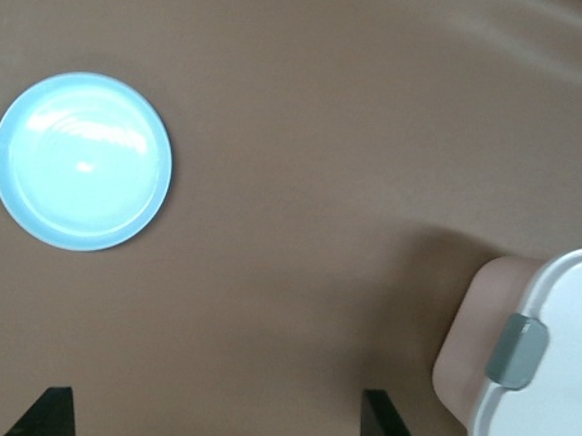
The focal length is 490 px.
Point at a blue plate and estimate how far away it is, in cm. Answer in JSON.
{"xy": [81, 148], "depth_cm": 52.2}
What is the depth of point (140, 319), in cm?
54.9
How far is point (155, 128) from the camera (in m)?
0.52
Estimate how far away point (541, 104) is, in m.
0.57
